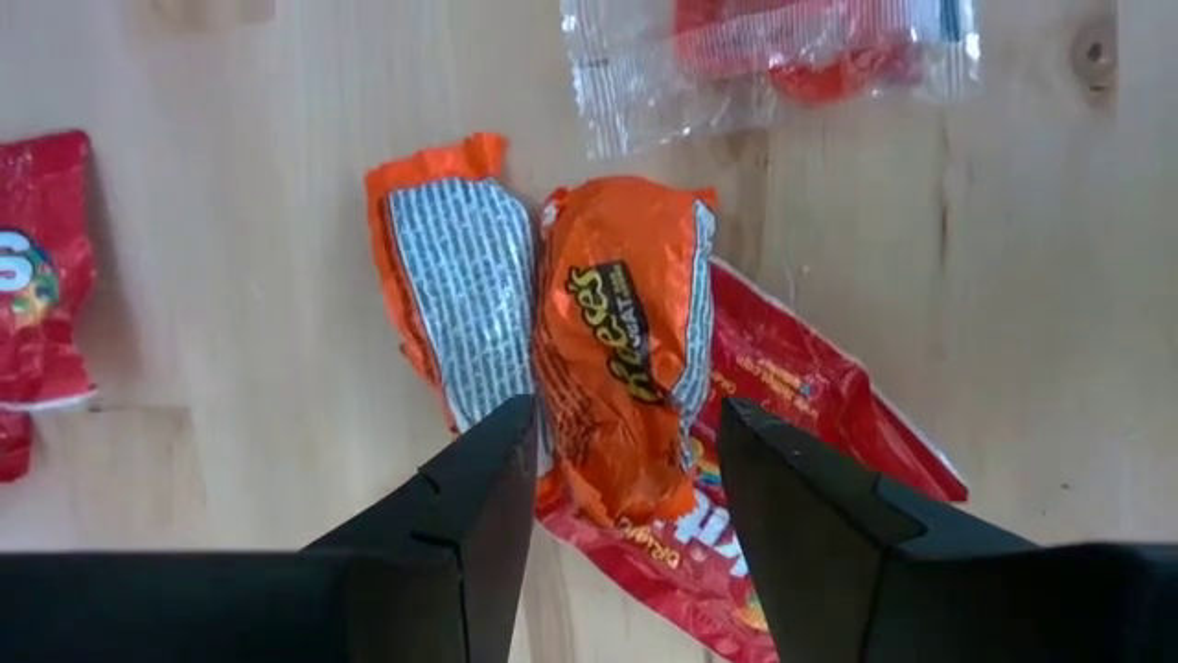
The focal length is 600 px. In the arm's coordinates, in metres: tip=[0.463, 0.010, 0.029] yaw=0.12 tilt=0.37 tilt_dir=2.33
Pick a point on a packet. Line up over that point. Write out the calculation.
Packet: at (623, 315)
Spot straight below the gripper: (649, 421)
Offset right in the image ≈ -0.006 m
Offset up in the image ≈ 0.021 m
Image right, in the arm's axes = (cos(yaw), sin(yaw)) = (cos(0.12), sin(0.12)) = (0.993, 0.120)
Image up, in the arm's axes = (-sin(yaw), cos(yaw)) = (-0.120, 0.993)
Move = offset right · image right + offset up · image up = -0.006 · (0.993, 0.120) + 0.021 · (-0.120, 0.993) = (-0.008, 0.020) m
New position = tip + move = (0.463, 0.010) + (-0.008, 0.020) = (0.455, 0.030) m
Length of the move = √((-0.008)² + 0.020²) = 0.022 m
Already lined up (within 0.02 m)? 0.022 ≥ 0.02, so no
